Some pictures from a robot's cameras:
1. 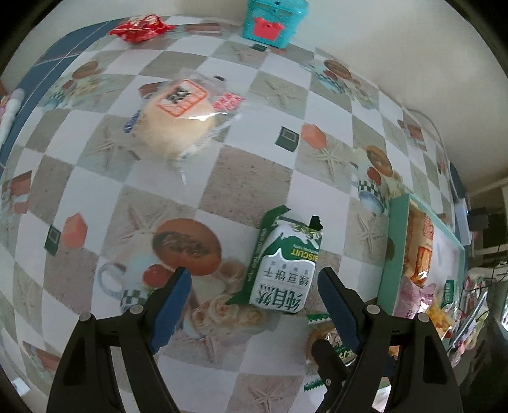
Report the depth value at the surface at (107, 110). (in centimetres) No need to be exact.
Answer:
around 13cm
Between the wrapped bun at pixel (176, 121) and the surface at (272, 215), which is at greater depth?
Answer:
the surface at (272, 215)
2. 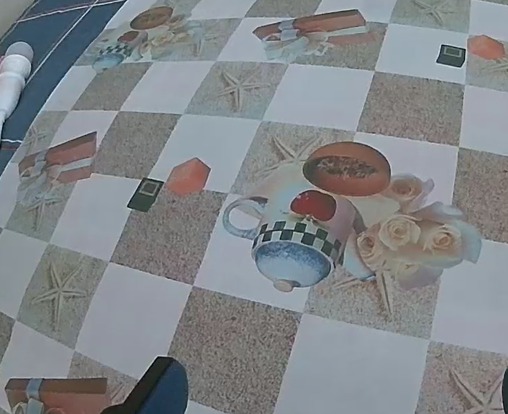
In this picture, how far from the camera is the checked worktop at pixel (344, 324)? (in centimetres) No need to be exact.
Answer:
around 20cm
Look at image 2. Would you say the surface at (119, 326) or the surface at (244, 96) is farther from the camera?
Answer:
the surface at (244, 96)
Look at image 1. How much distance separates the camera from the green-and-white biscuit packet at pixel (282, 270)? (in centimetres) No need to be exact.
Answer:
around 12cm
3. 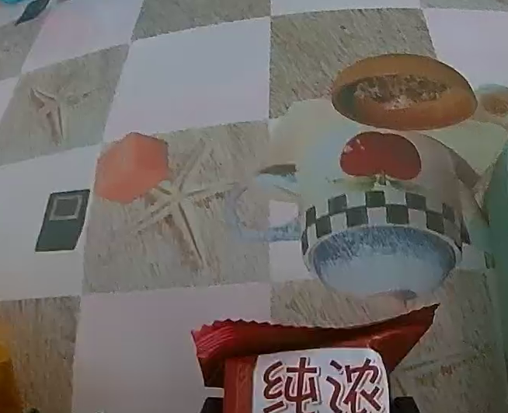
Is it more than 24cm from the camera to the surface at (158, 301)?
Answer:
no
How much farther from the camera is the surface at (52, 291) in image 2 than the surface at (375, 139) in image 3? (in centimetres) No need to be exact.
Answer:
11cm
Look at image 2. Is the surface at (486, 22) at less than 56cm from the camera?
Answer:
yes
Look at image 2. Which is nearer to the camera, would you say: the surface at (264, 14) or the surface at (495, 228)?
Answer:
the surface at (495, 228)
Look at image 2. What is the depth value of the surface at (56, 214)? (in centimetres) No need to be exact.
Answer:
around 30cm
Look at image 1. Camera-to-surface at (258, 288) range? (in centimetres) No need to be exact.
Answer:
around 12cm
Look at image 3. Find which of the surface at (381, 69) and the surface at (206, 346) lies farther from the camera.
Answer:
the surface at (381, 69)
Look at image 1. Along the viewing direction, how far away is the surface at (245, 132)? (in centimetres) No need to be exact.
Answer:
around 16cm
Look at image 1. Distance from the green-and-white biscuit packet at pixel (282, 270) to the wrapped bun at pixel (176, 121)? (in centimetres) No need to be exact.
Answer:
around 12cm
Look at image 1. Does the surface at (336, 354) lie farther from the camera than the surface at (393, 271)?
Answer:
no
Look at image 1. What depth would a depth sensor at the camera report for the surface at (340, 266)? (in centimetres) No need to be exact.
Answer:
around 16cm
